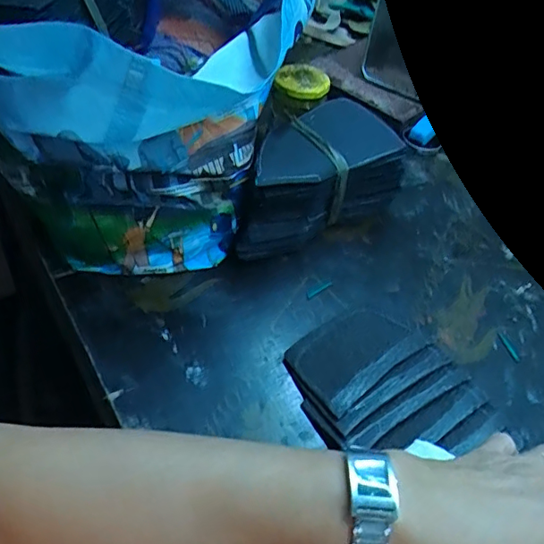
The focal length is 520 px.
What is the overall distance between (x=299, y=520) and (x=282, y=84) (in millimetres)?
398

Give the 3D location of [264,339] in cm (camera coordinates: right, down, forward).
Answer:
(-0.6, 5.4, 42.0)

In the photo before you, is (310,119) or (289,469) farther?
(310,119)

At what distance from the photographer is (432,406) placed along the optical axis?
38.0 cm

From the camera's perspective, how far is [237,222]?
0.46 meters

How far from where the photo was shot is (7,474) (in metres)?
0.23

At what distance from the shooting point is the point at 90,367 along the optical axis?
39.3 cm

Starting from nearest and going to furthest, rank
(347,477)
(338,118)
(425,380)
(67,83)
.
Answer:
(347,477) < (67,83) < (425,380) < (338,118)

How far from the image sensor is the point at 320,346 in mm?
412

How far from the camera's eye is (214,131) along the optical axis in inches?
16.23

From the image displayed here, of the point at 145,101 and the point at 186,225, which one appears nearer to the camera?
the point at 145,101

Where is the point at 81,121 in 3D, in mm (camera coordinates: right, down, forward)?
(-125, -99, 343)

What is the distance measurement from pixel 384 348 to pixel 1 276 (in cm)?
50.1

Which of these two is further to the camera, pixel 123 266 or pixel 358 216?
pixel 358 216

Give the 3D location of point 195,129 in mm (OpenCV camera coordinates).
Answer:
(-58, -109, 399)

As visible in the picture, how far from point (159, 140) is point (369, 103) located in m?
0.37

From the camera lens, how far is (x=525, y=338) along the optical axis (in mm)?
453

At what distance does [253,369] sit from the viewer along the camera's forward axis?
39.9 centimetres

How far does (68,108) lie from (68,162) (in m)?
0.06

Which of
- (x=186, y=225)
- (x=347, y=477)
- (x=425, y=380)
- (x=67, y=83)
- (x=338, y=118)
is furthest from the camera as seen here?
(x=338, y=118)

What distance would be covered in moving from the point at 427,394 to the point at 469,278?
0.518 feet

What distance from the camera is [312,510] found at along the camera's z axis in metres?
0.23

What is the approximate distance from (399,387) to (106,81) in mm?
287
